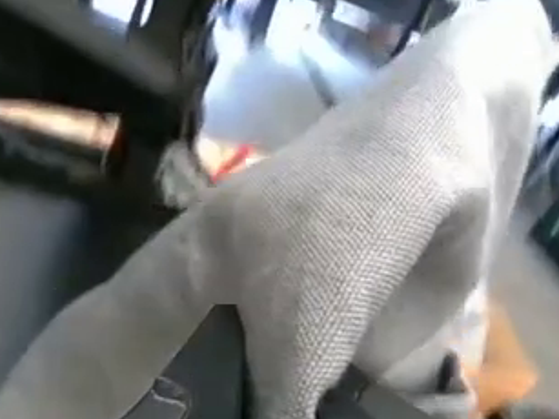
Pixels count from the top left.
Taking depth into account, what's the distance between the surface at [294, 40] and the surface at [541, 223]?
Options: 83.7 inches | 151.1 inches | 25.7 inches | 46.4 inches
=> 83.7 inches
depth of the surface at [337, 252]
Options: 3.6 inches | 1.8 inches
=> 3.6 inches
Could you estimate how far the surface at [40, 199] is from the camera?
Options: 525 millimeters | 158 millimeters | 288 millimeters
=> 525 millimeters
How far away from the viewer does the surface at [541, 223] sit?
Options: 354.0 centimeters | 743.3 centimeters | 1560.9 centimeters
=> 354.0 centimeters
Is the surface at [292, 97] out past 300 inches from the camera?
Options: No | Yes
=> No
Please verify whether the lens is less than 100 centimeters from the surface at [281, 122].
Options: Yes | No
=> No
